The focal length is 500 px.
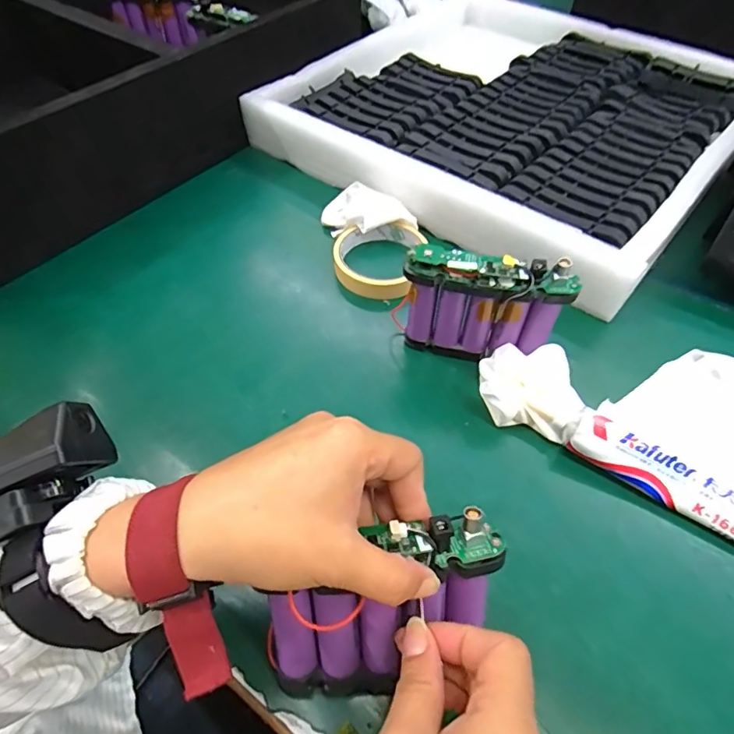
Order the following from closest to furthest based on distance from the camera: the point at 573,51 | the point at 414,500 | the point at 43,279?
the point at 414,500
the point at 43,279
the point at 573,51

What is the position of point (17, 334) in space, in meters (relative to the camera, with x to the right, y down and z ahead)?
(-0.292, -0.027, 0.419)

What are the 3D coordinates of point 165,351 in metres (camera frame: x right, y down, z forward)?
(-0.170, -0.013, 0.424)

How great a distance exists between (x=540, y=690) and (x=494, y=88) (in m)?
0.606

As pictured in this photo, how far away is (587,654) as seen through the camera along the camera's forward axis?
0.895 ft

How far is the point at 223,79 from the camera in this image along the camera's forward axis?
530 mm

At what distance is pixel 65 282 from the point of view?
458mm

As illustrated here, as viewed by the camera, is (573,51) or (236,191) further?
(573,51)

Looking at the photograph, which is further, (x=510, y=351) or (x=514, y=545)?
(x=510, y=351)

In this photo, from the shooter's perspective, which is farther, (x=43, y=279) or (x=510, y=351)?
(x=43, y=279)

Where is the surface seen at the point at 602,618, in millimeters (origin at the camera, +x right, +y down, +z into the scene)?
(136, 145, 289)

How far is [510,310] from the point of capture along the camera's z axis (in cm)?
36.1

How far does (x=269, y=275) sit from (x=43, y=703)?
34.7cm

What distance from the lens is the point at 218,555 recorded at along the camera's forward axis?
18.6 cm

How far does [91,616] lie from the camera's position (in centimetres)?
20.1

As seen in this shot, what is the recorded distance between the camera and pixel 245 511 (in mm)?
191

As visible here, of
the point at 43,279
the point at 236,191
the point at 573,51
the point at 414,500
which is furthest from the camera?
the point at 573,51

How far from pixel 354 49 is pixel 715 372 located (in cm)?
56.5

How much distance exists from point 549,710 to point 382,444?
17.2cm

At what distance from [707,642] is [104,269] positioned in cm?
53.5

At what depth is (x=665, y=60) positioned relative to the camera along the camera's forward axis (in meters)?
0.623

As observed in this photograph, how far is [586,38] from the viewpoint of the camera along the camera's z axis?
0.676 meters

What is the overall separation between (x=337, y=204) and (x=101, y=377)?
0.883 ft
